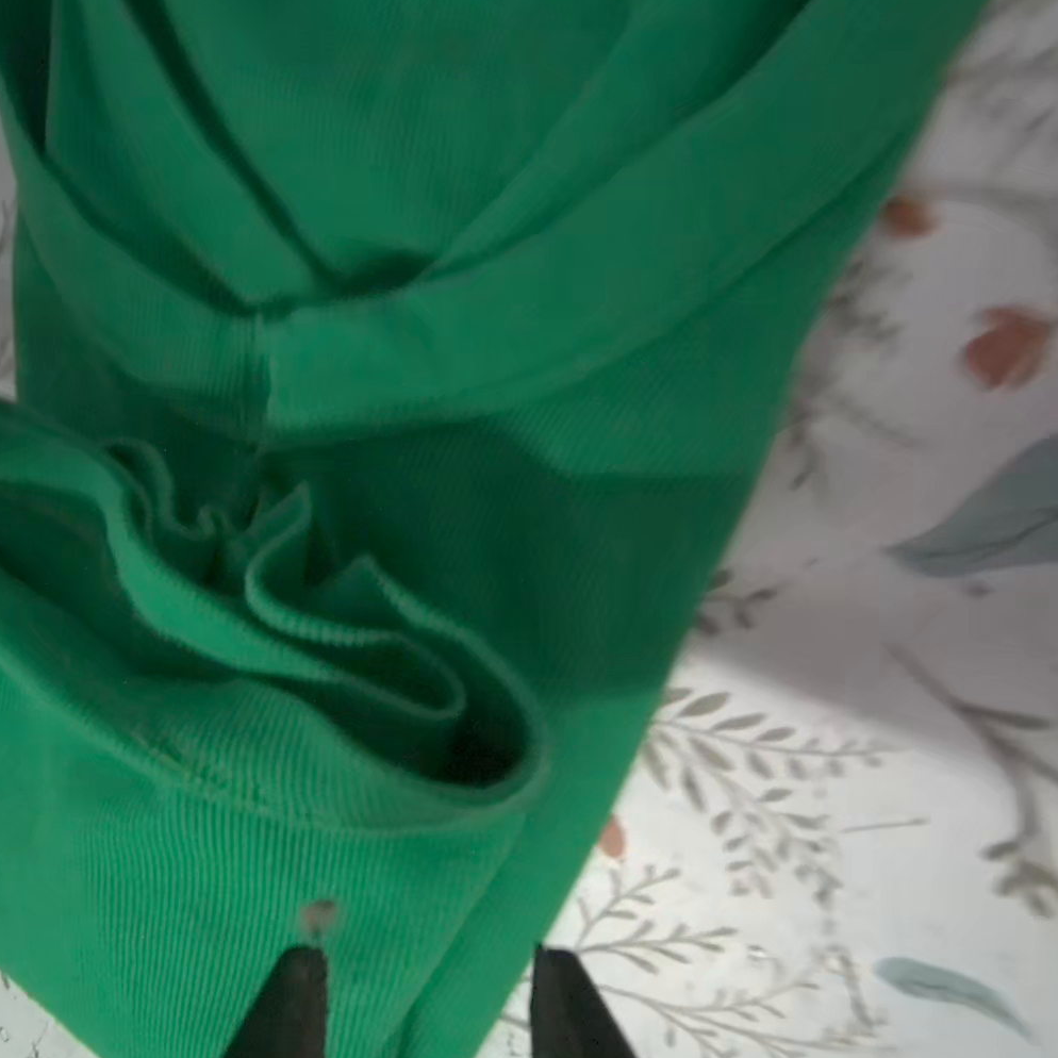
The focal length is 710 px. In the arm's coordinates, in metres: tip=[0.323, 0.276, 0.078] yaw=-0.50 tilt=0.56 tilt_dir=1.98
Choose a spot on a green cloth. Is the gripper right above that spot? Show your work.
Green cloth: pixel (440, 225)
Spot straight below the gripper: (539, 824)
Offset right in the picture: about -0.021 m
Offset up in the picture: about 0.107 m
Picture right, in the arm's axes = (cos(yaw), sin(yaw)) = (cos(-0.50), sin(-0.50)) = (0.878, -0.479)
Picture up, in the arm's axes = (-sin(yaw), cos(yaw)) = (0.479, 0.878)
Move = offset right * picture right + offset up * picture up = -0.021 * (0.878, -0.479) + 0.107 * (0.479, 0.878) = (0.033, 0.104) m
Goal = tip + move = (0.323, 0.276) + (0.033, 0.104) = (0.356, 0.380) m
Distance to move = sqrt(0.033^2 + 0.104^2) = 0.109 m
Lined up (within 0.02 m)? 0.109 >= 0.02, so no
